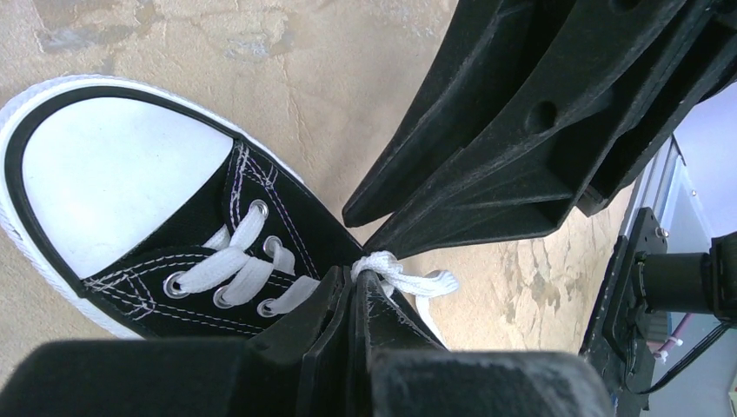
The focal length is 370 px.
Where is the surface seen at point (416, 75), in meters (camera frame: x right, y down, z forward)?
(0.030, -0.096, 0.261)

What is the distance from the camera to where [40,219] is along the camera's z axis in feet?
0.351

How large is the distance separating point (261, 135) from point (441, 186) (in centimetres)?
10.6

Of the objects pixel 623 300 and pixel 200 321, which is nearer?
pixel 200 321

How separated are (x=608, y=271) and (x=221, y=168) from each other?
0.417 metres

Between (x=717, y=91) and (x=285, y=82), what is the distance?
0.184 metres

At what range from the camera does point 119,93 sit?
0.121 metres

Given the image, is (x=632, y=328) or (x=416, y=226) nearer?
(x=416, y=226)

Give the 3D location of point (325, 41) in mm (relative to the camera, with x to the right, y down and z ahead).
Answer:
(-29, -100, 218)

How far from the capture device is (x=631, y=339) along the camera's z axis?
373 millimetres

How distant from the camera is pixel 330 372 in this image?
68 mm

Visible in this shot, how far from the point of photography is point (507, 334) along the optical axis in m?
0.283

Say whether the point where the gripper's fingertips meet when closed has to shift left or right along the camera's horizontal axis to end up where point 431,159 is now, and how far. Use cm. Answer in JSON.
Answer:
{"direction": "right", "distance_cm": 3.0}

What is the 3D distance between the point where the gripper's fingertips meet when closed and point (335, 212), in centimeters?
6.6

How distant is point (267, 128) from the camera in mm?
190

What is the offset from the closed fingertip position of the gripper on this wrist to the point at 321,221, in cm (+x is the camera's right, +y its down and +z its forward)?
(-1.7, -2.1, 2.3)

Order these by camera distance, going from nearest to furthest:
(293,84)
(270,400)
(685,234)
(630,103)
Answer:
(270,400), (630,103), (293,84), (685,234)

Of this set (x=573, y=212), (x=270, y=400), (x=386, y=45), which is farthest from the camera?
(x=573, y=212)

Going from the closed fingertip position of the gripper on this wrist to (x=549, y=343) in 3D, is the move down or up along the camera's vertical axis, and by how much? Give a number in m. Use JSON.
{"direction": "down", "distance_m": 0.087}

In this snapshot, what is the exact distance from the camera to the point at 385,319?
0.089 m

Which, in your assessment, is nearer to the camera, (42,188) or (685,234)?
(42,188)

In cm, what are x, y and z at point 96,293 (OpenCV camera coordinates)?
(-8.7, 2.5, 11.5)

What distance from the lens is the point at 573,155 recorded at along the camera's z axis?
0.411 feet

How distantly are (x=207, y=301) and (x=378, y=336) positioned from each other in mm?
79

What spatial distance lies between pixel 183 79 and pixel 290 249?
9.2cm

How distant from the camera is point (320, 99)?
0.691 ft

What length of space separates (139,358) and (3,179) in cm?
11.2
